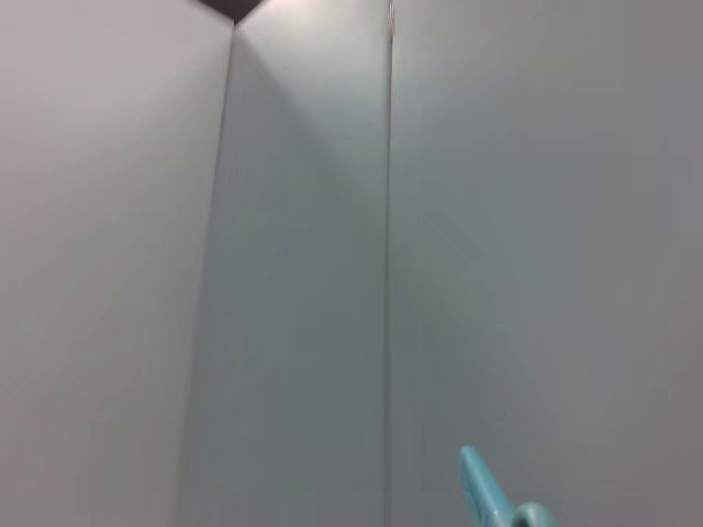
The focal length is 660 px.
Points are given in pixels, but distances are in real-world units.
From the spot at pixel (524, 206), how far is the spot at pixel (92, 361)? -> 58.2cm.
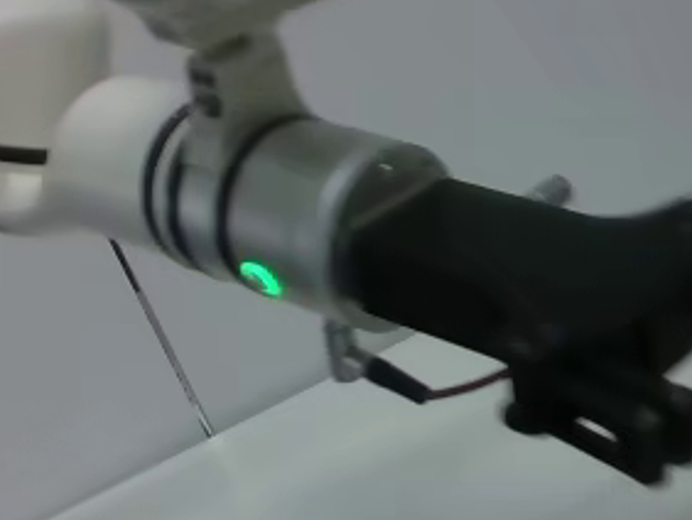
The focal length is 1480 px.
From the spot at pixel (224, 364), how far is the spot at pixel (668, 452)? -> 56.0cm.
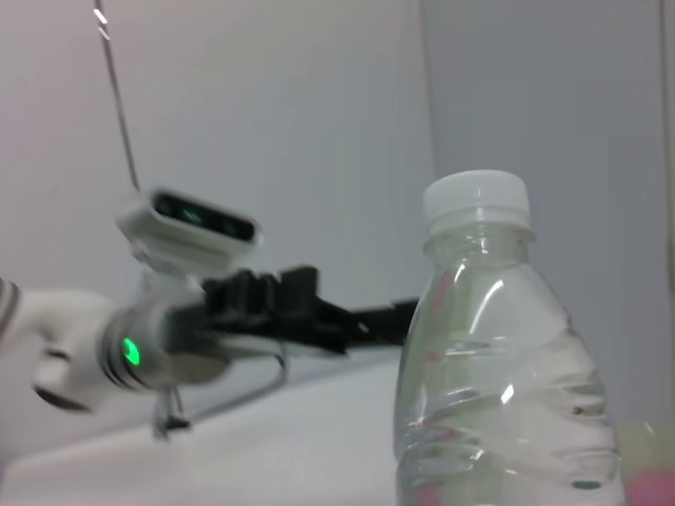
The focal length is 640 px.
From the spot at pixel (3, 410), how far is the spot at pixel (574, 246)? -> 65.9cm.
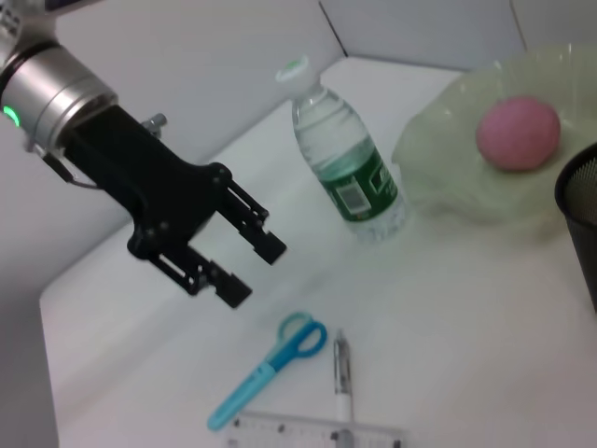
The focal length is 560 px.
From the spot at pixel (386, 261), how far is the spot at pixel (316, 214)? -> 13.6cm.
